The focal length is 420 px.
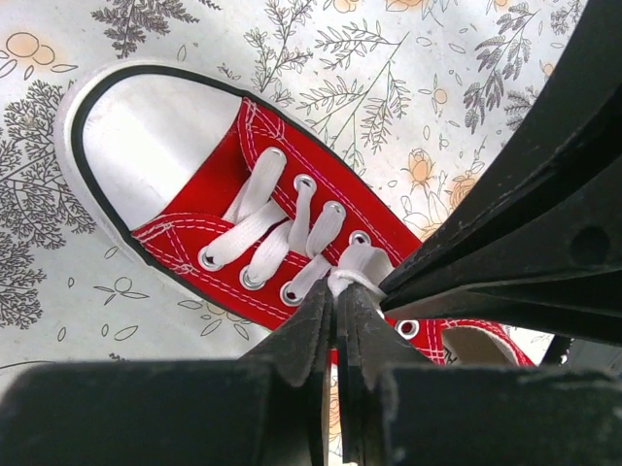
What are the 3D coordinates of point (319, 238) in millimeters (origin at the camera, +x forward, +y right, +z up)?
(163, 4, -2)

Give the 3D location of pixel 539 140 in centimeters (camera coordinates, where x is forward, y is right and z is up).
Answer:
(8.6, 4.9, 2.0)

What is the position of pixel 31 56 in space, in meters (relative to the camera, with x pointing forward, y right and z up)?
(0.180, -0.113, 0.072)

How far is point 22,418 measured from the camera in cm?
3.2

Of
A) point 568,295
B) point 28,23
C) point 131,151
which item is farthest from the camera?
point 28,23

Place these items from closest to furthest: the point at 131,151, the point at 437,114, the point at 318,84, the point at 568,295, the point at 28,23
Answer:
1. the point at 568,295
2. the point at 131,151
3. the point at 28,23
4. the point at 318,84
5. the point at 437,114

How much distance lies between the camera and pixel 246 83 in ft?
0.69

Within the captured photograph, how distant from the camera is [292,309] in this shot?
15.9 cm

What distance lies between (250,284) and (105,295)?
0.07 meters

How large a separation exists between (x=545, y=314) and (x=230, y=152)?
0.12 meters

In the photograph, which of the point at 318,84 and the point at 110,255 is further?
the point at 318,84

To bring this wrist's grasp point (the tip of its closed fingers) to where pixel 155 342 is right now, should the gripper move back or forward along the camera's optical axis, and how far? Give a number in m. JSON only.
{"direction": "forward", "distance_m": 0.042}

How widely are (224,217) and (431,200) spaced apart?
0.13 metres

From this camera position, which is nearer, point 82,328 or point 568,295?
point 568,295

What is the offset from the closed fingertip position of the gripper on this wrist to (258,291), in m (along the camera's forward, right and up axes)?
(0.008, -0.030, -0.002)

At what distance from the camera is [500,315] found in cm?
11.3

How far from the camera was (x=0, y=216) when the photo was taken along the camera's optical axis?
0.572 feet

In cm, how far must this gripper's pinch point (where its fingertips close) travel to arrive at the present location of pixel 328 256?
2.0

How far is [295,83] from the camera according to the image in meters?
0.22

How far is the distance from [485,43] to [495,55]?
1.0 cm

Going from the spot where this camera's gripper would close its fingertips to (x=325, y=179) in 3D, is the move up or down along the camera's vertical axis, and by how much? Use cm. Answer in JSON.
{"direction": "up", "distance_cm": 4.3}

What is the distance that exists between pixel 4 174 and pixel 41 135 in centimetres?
2.1

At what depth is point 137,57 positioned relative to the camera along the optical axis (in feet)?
0.63

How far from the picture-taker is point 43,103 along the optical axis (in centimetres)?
18.1

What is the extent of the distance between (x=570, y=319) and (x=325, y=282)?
0.07 m

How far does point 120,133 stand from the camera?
0.15m
